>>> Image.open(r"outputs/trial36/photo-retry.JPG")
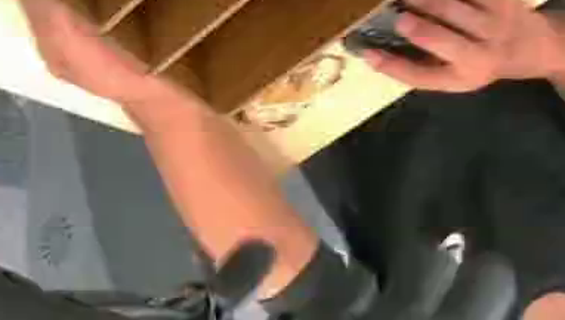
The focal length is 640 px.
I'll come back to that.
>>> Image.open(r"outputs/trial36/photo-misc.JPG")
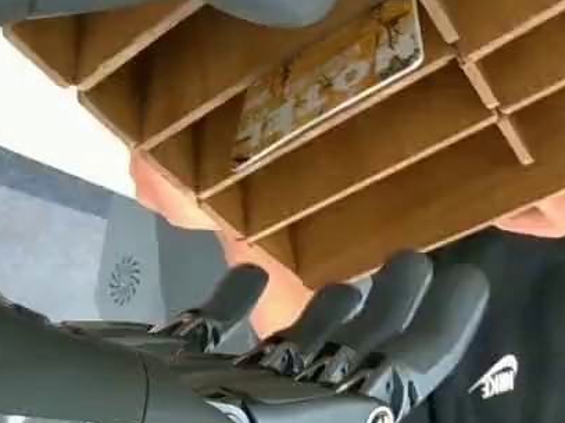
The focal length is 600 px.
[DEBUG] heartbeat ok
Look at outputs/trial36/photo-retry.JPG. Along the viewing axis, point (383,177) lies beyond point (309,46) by 0.51 m.
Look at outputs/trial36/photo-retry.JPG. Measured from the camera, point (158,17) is 0.26 m away.
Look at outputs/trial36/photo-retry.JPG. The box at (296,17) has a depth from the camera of 0.25 m.
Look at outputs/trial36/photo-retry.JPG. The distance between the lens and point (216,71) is 0.27 m.
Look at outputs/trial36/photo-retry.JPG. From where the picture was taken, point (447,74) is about 0.45 m away.
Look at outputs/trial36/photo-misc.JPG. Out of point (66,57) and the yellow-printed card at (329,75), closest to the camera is the yellow-printed card at (329,75).
